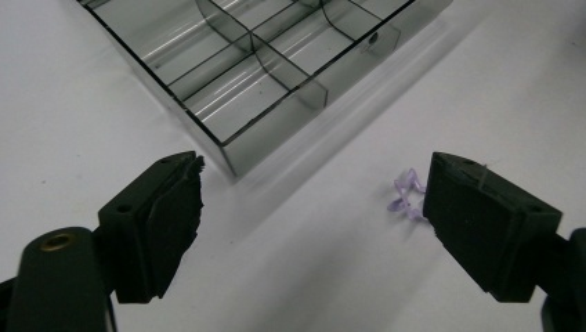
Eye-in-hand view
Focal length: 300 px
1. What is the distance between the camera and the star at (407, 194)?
153 millimetres.
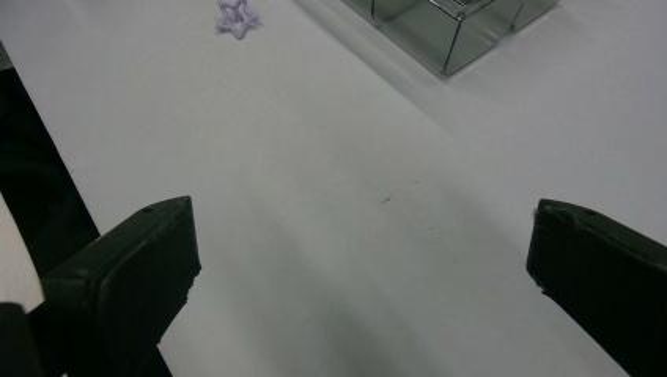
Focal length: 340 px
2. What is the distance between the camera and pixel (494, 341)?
143 millimetres.
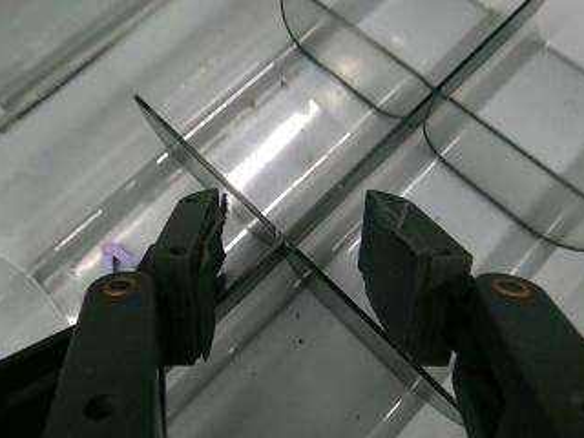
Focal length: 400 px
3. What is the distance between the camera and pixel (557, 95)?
140 millimetres.
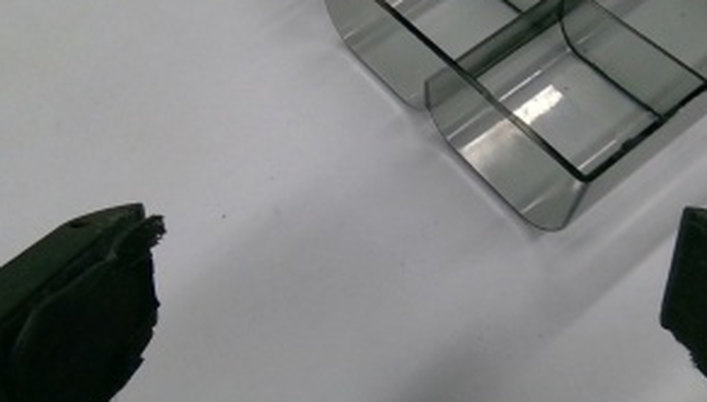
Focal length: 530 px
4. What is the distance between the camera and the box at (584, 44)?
193 millimetres.
